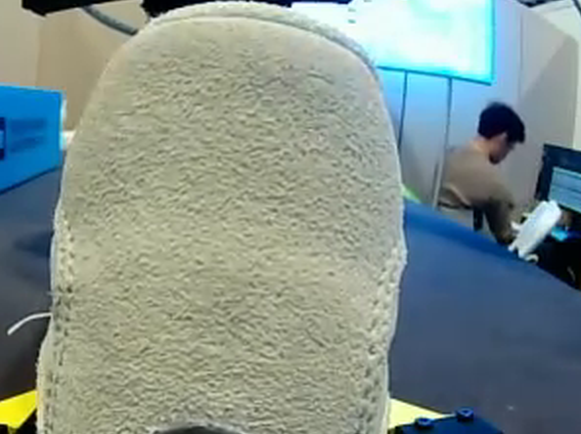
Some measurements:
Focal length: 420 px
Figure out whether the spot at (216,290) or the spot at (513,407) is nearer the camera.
spot at (216,290)
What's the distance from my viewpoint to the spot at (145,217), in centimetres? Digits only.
6.4
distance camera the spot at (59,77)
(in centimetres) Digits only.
224.2
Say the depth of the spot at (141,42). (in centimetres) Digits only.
6.8
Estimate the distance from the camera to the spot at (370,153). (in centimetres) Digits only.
7.4
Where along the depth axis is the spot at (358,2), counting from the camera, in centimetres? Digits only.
179.8
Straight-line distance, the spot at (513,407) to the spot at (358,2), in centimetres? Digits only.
199.0
